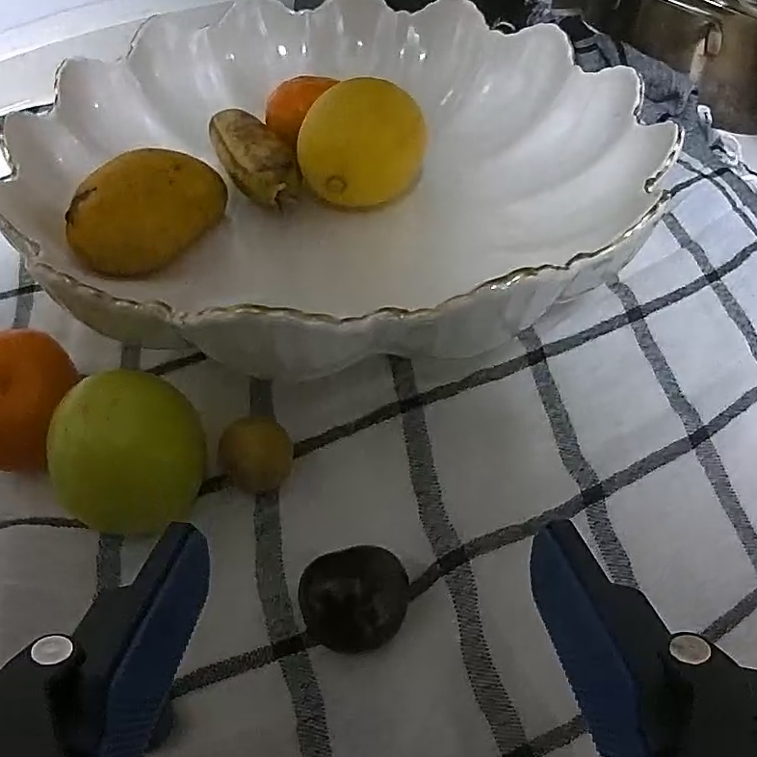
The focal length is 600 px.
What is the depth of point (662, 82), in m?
0.336
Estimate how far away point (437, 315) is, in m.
0.142
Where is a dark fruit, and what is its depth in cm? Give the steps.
Location: (353, 598)
Opposite edges: (301, 614), (411, 587)
Span in pixels = √((411 − 301)² + (614 − 587)²) = 113 px
Physical span ≈ 2.9 cm
Distance = focal length × physical span / span in pixels = 600 × 2.9 / 113 = 15.4 cm
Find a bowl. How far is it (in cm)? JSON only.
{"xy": [554, 280], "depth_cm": 14.2}
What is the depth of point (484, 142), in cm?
29.1
